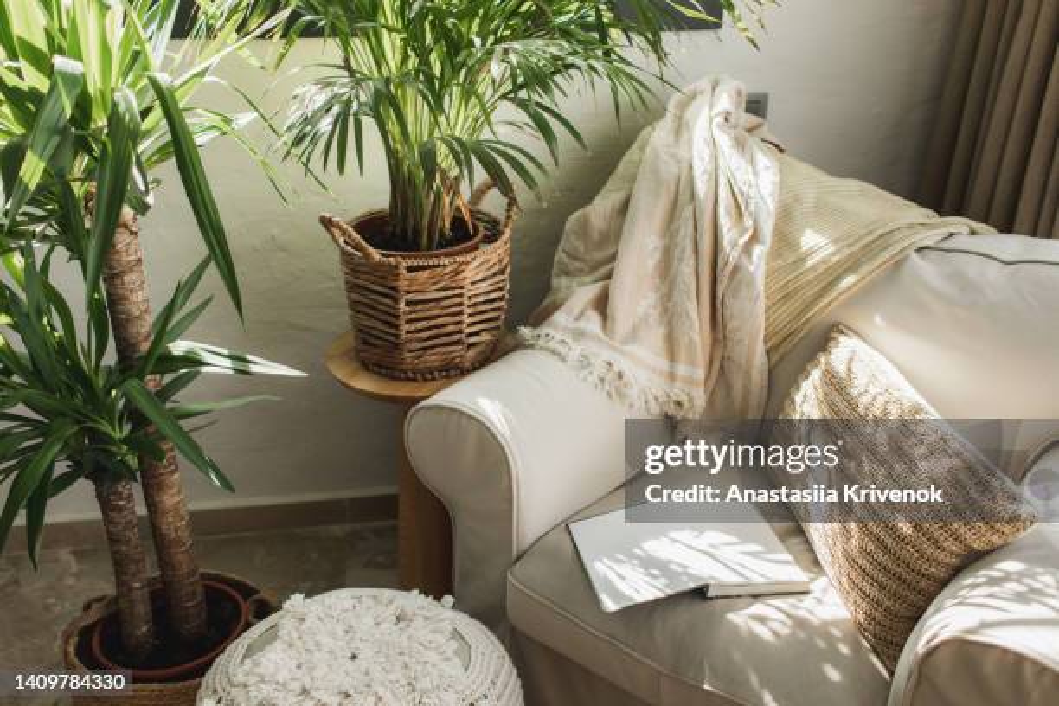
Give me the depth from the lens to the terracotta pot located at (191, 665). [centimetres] 255 centimetres
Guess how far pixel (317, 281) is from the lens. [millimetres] 3146 millimetres
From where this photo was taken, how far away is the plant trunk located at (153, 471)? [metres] 2.51 metres
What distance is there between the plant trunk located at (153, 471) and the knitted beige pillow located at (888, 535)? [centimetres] 113 centimetres
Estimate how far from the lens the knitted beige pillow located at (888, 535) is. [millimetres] 2342 millimetres
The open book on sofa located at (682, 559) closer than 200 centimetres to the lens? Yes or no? no
